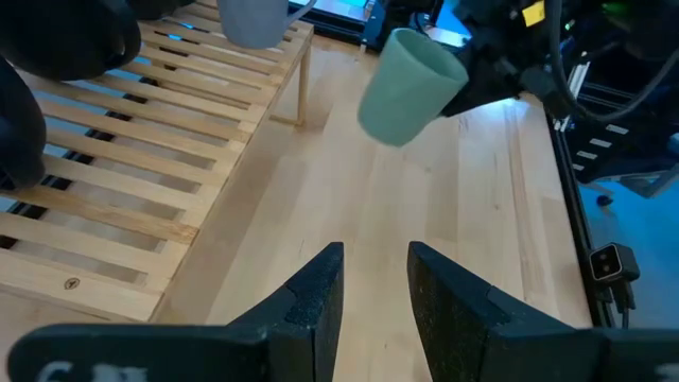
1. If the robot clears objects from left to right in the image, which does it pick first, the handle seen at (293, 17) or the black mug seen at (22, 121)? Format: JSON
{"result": "the black mug"}
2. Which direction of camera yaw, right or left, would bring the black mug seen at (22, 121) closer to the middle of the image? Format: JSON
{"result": "left"}
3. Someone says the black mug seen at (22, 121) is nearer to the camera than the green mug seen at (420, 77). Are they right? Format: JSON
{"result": "yes"}
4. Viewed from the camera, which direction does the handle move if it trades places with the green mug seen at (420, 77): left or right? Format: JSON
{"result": "right"}
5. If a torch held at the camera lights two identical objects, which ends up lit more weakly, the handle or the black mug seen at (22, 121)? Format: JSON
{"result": "the handle"}
